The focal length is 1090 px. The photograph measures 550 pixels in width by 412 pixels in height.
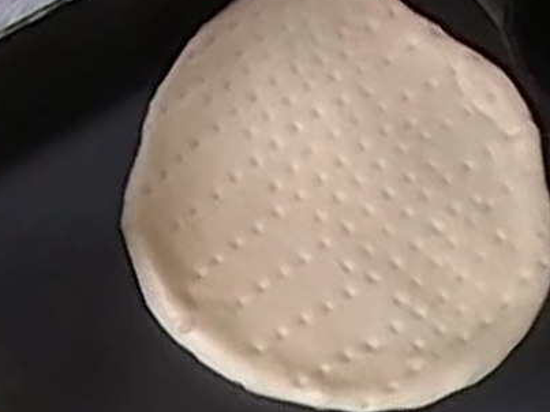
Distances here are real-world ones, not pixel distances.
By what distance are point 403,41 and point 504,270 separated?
8.5 cm

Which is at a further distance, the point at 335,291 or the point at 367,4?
the point at 367,4

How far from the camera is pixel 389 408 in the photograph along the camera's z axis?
32.6 cm

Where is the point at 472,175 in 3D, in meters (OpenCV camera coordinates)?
(0.064, -0.010, 0.361)

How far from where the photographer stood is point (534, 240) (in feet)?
1.15

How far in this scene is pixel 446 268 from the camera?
349 mm

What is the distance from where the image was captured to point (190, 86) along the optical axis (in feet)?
1.18

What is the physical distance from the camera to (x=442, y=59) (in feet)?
1.22

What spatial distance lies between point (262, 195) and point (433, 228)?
55mm

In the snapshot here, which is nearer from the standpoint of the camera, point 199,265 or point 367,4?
point 199,265

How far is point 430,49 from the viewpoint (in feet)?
1.22

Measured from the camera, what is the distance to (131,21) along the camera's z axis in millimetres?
359

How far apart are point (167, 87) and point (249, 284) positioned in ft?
0.24

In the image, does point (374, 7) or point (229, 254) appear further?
point (374, 7)

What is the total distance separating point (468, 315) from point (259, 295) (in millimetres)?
65

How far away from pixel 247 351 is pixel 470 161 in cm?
9.9

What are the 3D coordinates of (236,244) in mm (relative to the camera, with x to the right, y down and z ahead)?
(-12, 12, 342)

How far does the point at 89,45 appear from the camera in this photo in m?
0.35

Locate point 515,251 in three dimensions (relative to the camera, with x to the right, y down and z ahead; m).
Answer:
(0.075, 0.014, 0.350)

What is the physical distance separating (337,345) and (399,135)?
0.07 meters

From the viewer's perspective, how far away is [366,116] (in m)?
0.36
